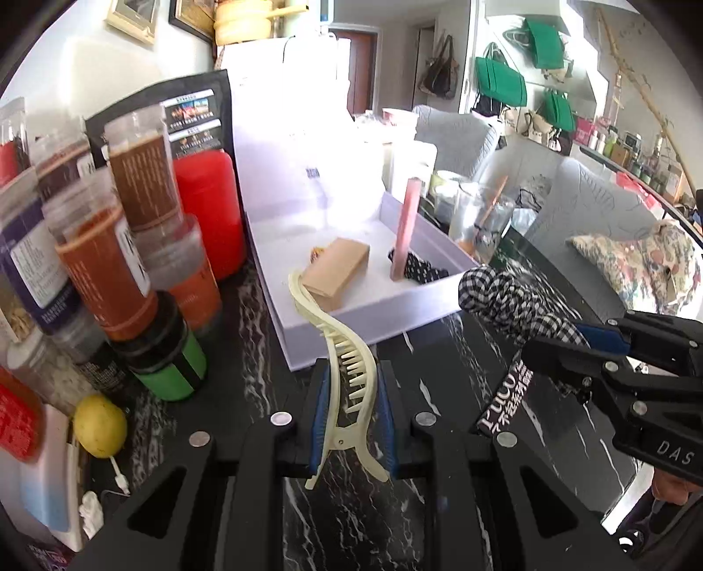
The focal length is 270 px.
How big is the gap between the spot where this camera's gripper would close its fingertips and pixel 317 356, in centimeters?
11.8

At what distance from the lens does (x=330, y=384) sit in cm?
11.0

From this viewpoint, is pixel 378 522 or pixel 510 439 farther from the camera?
pixel 378 522

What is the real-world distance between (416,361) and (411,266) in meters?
0.122

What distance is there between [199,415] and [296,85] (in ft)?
1.692

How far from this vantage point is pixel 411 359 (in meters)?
0.255

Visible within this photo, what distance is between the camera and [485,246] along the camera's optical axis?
13.08 inches

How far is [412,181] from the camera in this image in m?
0.243

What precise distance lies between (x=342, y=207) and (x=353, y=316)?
0.768 feet

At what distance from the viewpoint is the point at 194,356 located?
20.3cm

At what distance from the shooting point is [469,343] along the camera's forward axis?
271mm

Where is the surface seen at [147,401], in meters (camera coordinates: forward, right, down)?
(0.193, -0.196, 0.101)

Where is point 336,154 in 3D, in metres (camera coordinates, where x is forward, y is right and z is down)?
(0.398, -0.022, -0.234)

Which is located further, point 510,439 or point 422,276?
point 422,276

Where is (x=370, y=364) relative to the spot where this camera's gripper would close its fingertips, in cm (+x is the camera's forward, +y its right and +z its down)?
(-1.7, 0.9, -0.6)

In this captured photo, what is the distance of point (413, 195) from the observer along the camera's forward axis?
9.95 inches

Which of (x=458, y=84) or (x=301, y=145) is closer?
(x=301, y=145)

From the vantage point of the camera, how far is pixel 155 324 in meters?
0.166

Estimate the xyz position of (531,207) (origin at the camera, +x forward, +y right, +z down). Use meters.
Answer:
(1.624, 1.375, -0.678)

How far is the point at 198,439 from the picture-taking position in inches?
2.49

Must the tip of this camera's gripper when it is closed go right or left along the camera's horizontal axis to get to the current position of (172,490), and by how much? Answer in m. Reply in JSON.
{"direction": "left", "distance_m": 0.047}

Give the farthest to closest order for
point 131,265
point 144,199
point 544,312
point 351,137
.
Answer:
point 351,137 > point 144,199 > point 131,265 > point 544,312

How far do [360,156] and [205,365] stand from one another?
38.9cm

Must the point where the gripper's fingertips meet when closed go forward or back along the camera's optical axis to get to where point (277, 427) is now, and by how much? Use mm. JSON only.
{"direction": "back", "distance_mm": 57}

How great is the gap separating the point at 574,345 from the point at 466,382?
6.22 inches

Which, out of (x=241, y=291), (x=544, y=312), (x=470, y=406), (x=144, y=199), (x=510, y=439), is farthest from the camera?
(x=241, y=291)

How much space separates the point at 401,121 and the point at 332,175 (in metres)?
0.279
